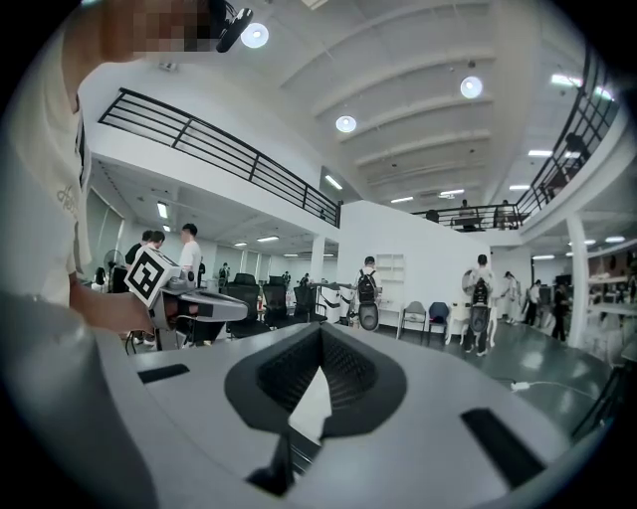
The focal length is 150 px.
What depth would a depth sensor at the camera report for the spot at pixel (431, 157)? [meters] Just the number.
4.42
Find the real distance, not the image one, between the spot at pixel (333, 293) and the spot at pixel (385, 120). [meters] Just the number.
5.34
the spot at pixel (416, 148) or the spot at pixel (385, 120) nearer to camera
spot at pixel (385, 120)
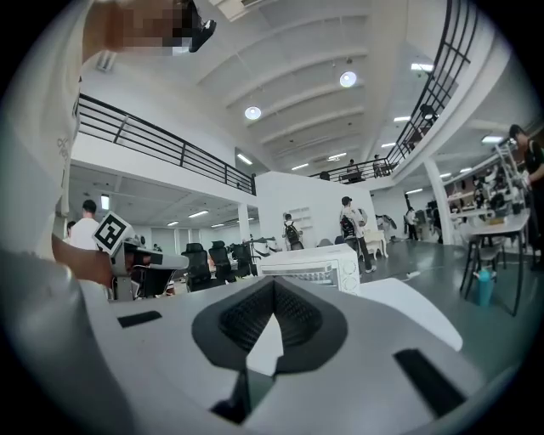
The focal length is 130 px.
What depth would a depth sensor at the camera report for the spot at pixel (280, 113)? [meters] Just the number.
4.72
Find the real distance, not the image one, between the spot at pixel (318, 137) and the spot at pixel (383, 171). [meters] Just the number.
3.68
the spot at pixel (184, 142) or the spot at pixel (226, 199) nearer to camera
spot at pixel (184, 142)
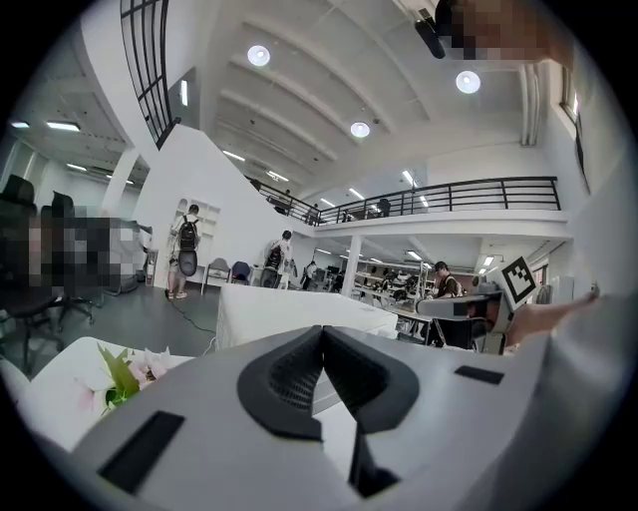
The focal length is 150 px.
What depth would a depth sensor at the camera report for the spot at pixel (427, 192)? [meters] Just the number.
3.55
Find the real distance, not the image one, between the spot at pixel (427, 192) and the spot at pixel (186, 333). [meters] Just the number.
5.80
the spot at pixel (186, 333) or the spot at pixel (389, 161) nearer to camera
spot at pixel (186, 333)
